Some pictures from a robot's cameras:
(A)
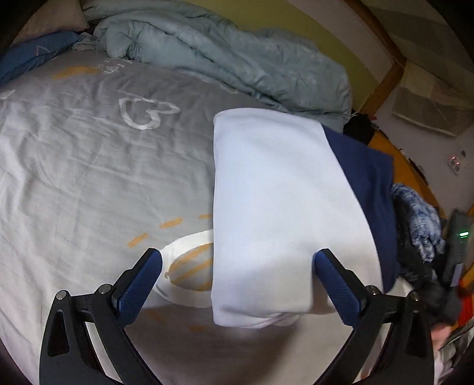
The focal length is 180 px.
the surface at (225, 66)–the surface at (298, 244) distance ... 0.56 m
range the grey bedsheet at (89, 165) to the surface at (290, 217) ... 0.20 m
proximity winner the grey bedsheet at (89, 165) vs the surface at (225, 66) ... the grey bedsheet at (89, 165)
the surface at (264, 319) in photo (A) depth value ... 0.10 m
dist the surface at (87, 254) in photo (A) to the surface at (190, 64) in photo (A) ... 0.56 m
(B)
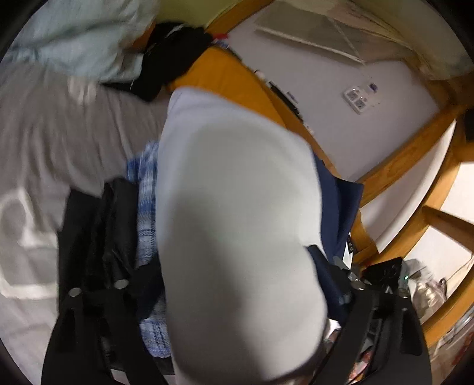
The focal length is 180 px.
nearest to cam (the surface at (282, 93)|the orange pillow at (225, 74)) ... the orange pillow at (225, 74)
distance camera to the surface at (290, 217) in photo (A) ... 0.13 m
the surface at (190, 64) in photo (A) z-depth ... 0.43 m
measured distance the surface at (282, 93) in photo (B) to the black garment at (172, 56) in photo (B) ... 0.40 m
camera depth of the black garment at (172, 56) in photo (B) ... 0.44 m
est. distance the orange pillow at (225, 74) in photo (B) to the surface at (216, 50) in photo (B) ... 0.14 m
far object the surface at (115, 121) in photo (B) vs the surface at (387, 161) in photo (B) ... the surface at (387, 161) in photo (B)
